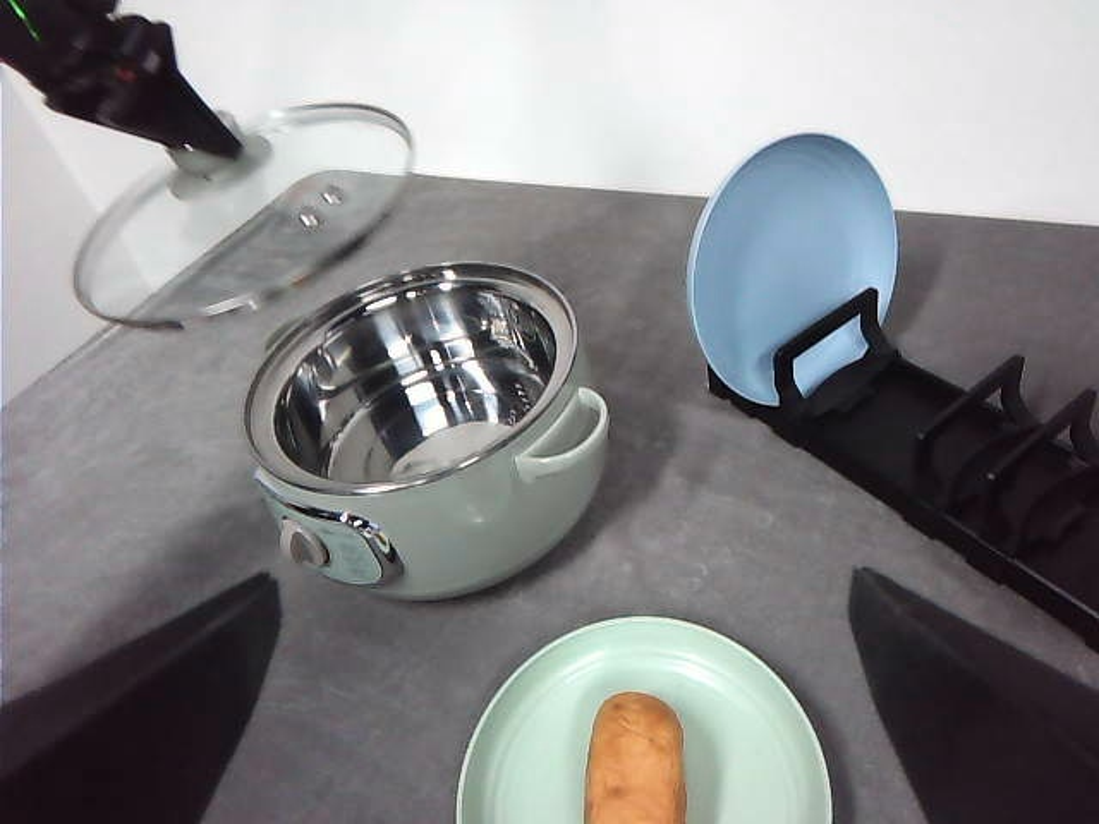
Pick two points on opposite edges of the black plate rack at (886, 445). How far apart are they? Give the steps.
Physical size ≈ 11.9 cm
Edge pixels: (901, 513), (1003, 362)
Size in pixels = √((1003 − 901)² + (513 − 362)²) = 182 px
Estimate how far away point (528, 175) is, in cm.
99.0
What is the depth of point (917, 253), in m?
0.735
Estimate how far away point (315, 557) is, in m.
0.507
